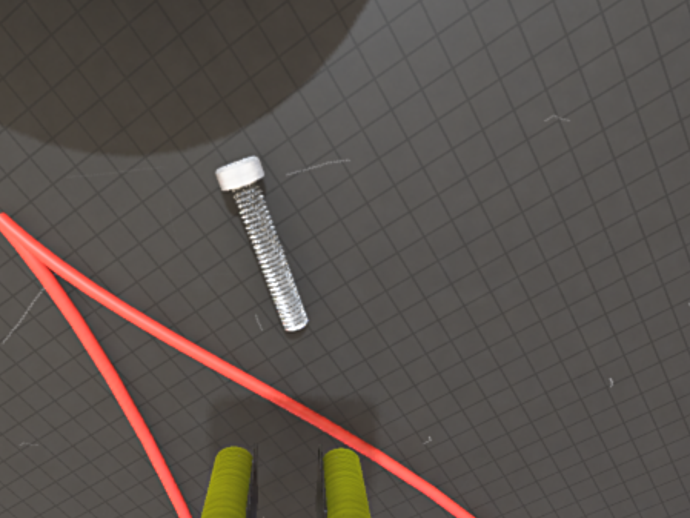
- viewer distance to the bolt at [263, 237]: 11.8 centimetres
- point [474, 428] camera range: 15.7 centimetres
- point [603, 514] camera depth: 17.6 centimetres
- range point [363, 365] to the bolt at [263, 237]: 5.8 centimetres
